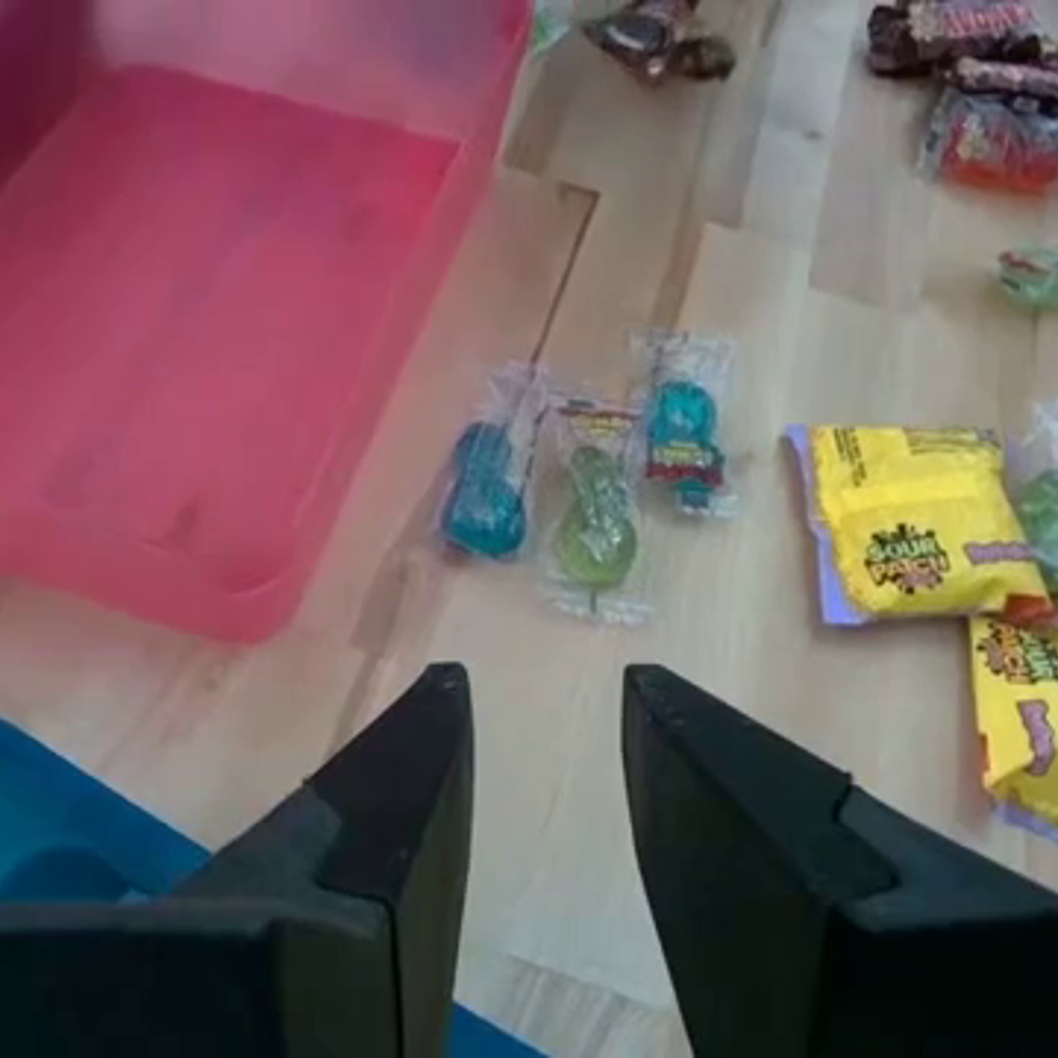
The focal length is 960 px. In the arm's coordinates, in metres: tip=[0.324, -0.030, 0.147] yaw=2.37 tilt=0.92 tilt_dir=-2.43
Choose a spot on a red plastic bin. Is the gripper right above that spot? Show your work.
Red plastic bin: pixel (27, 318)
Spot straight below the gripper: (440, 944)
Error right in the image ≈ -0.146 m
Error up in the image ≈ 0.197 m
Image right, in the arm's axes = (cos(yaw), sin(yaw)) = (cos(2.37), sin(2.37)) = (-0.717, 0.697)
Image up, in the arm's axes = (-sin(yaw), cos(yaw)) = (-0.697, -0.717)
Move = error right * image right + error up * image up = -0.146 * (-0.717, 0.697) + 0.197 * (-0.697, -0.717) = (-0.033, -0.243) m
New position = tip + move = (0.324, -0.030) + (-0.033, -0.243) = (0.291, -0.273) m
Distance to move = sqrt((-0.033)^2 + (-0.243)^2) = 0.245 m
Lined up (within 0.02 m)? 0.245 >= 0.02, so no
